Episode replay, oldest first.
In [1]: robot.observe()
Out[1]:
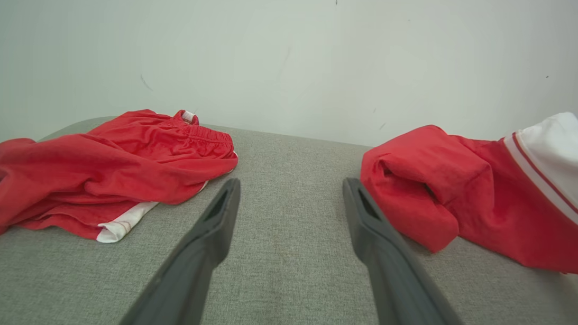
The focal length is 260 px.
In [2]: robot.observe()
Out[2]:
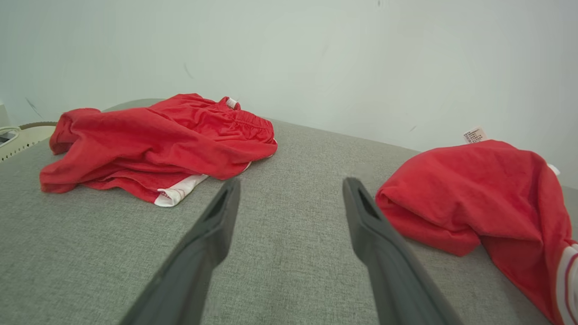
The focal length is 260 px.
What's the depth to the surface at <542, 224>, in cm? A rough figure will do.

23 cm.

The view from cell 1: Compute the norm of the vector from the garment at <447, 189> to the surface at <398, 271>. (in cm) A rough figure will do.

21 cm.

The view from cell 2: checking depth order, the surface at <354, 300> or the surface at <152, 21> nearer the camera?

The surface at <354, 300>.

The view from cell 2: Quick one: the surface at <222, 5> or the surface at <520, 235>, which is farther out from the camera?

The surface at <222, 5>.

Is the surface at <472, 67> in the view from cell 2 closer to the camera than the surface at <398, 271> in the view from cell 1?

No.

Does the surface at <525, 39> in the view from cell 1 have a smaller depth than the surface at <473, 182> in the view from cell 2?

No.

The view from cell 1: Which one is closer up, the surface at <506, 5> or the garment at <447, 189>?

The garment at <447, 189>.

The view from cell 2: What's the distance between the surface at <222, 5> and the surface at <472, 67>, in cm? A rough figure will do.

55 cm.

